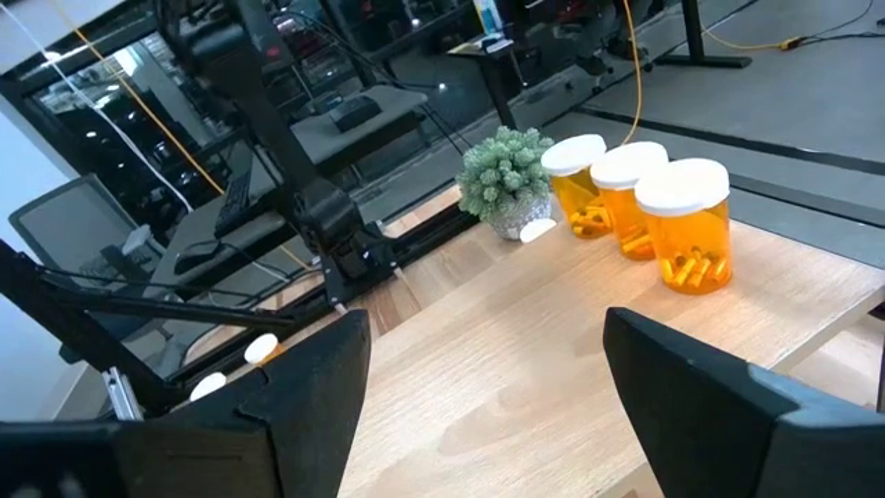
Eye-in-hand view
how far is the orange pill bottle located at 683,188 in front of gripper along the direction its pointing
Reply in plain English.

The orange pill bottle located at 683,188 lies ahead of the gripper tips, along the gripper axis, by 13.4 cm.

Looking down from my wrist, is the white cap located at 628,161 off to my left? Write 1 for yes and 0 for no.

0

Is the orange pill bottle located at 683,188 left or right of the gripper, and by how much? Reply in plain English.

The left/right gap between the gripper fingers and the orange pill bottle located at 683,188 measures 11.0 cm to the right.

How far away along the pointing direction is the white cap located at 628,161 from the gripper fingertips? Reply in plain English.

Measured along the approach axis, the fingertips are short of the white cap located at 628,161 by 18.7 cm.

